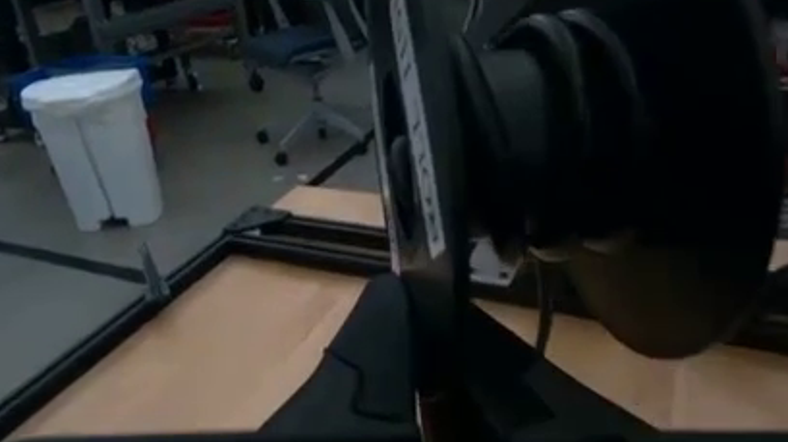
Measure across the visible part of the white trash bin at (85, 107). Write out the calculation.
Physical size ≈ 38.1 cm
Edges: (52, 160), (148, 142)
Size in the image = √((148 − 52)² + (160 − 142)²) = 98 px
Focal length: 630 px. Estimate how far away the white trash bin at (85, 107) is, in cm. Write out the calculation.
Distance = focal length × physical size ÷ size in the image = 630 × 38.1 ÷ 98 = 244.9 cm
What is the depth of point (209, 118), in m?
3.865
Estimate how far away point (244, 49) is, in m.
3.236
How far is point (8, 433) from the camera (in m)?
0.515
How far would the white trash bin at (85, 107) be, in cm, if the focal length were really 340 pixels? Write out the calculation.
Distance = focal length × physical size ÷ size in the image = 340 × 38.1 ÷ 98 = 132.2 cm
